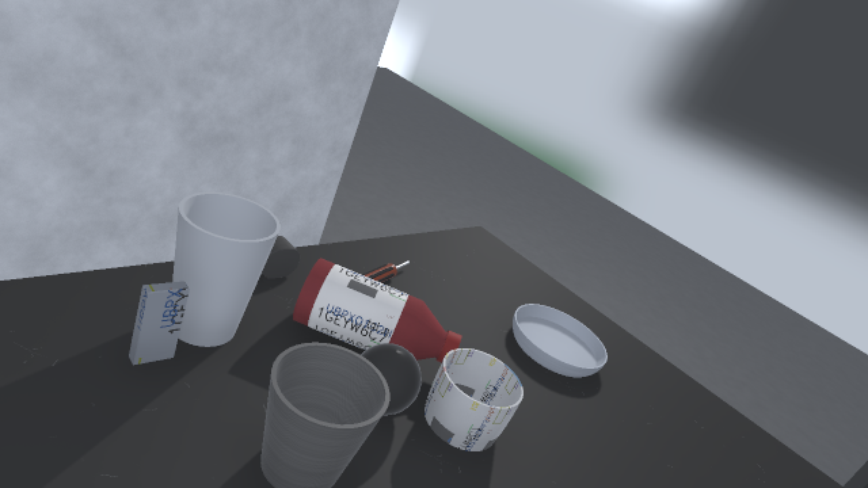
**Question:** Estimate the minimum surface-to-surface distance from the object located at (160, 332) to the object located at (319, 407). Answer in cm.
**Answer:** ~9.3 centimeters.

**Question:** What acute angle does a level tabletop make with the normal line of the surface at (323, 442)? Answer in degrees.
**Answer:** ~9°.

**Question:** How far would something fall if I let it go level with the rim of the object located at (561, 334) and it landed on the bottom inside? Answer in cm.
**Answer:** ~1.5 centimeters.

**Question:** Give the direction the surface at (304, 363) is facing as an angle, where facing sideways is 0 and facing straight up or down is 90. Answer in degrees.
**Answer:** ~9°.

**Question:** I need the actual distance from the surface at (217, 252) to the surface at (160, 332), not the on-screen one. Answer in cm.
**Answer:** ~7.3 centimeters.

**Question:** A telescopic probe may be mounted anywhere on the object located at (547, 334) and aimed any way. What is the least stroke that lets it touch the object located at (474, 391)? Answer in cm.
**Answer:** ~11.7 centimeters.

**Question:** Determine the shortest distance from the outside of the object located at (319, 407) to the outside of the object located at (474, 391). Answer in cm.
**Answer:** ~8.2 centimeters.

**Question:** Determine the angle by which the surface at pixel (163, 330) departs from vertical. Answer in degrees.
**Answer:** ~0°.

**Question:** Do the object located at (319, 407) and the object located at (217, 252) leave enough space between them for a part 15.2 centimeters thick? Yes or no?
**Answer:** No.

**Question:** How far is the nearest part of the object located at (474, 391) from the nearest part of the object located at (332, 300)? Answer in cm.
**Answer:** ~0.8 centimeters.

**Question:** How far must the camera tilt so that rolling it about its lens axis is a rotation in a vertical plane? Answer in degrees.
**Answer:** ~24°.

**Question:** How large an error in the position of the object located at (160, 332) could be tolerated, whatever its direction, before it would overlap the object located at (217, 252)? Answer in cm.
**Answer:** ~0.9 centimeters.

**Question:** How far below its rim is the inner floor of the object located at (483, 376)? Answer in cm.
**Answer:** ~4.8 centimeters.

